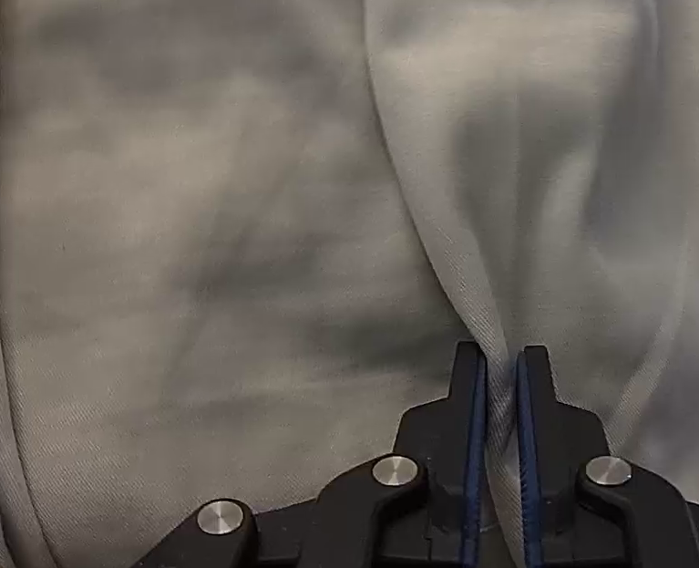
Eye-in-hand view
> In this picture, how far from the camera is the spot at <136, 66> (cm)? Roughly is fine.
Approximately 11 centimeters
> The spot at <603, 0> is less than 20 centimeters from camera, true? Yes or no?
Yes
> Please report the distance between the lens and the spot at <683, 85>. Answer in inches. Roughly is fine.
Approximately 5 inches
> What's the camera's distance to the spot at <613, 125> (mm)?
Approximately 121 millimeters
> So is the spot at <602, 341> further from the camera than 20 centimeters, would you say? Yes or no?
No
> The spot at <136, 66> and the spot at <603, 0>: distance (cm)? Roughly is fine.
Approximately 12 centimeters
